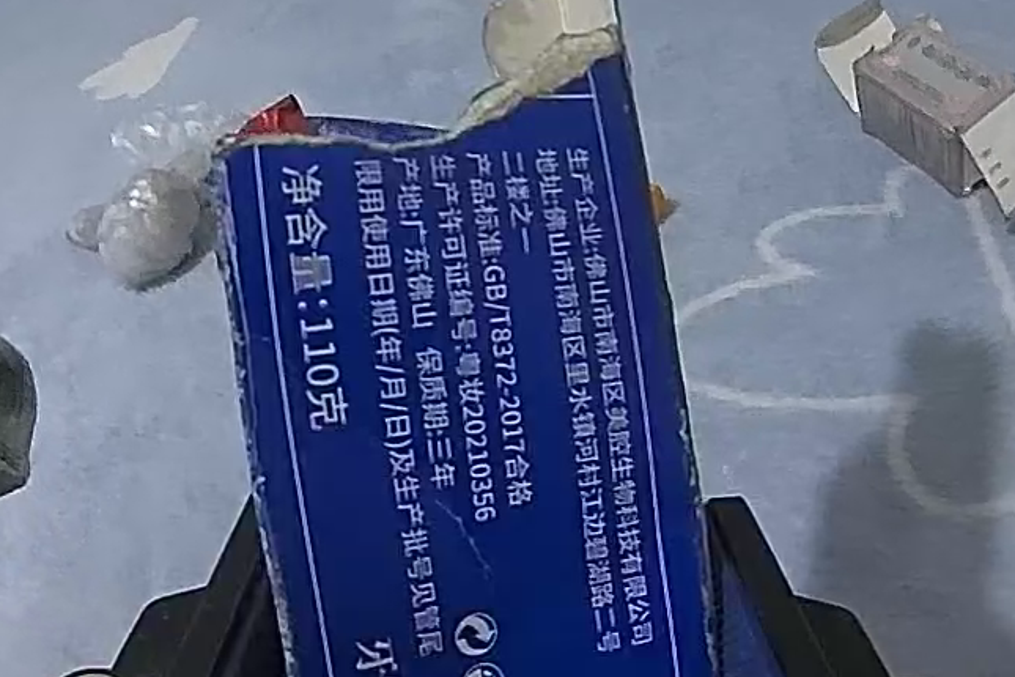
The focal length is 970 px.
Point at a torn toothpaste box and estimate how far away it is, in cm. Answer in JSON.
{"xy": [461, 383], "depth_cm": 9.1}
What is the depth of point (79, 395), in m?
0.342
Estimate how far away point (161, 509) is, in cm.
29.0
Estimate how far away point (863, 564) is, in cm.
21.4
